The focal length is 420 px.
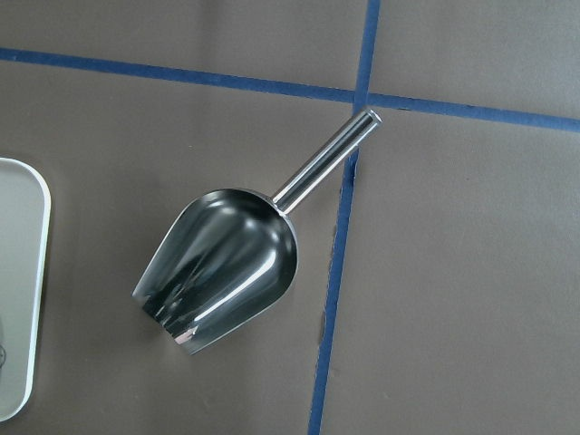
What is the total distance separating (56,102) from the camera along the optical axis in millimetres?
349

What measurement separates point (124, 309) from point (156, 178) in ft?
0.38

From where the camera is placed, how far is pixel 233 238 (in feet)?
1.05

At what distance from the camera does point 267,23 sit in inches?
13.45

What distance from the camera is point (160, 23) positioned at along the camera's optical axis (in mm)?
344

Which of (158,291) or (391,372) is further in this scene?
(391,372)

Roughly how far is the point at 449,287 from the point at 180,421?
0.849ft

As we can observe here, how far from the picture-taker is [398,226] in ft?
1.15

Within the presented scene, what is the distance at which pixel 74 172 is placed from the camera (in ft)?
1.16

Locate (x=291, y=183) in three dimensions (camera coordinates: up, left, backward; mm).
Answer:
(24, 0, -305)

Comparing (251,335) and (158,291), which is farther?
(251,335)

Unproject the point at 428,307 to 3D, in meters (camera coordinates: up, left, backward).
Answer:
(-0.077, -0.115, -0.353)

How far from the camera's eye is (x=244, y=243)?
32.0 centimetres

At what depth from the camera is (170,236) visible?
1.055ft

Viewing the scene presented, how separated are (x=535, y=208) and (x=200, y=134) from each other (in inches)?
11.16

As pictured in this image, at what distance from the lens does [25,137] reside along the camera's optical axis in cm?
35.2

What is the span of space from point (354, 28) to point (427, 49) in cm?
6.1

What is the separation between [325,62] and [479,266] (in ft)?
0.69

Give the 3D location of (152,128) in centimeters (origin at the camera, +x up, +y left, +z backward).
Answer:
(7.3, 11.5, -34.9)

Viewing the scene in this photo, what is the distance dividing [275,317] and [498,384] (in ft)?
0.65
